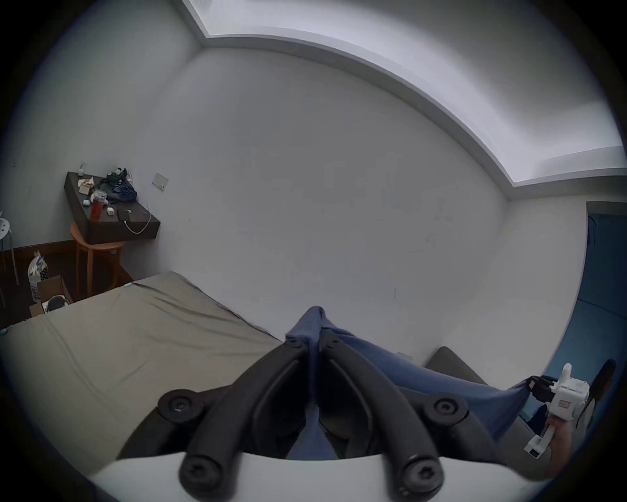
From the lens, the spot at pixel (374, 288) is about 106 centimetres away.
Seen from the camera, the spot at pixel (187, 177) lies at a depth of 100 centimetres.
The spot at pixel (376, 188) is at a depth of 100 centimetres.
The z-distance from the camera to the spot at pixel (361, 118) is 95 centimetres.
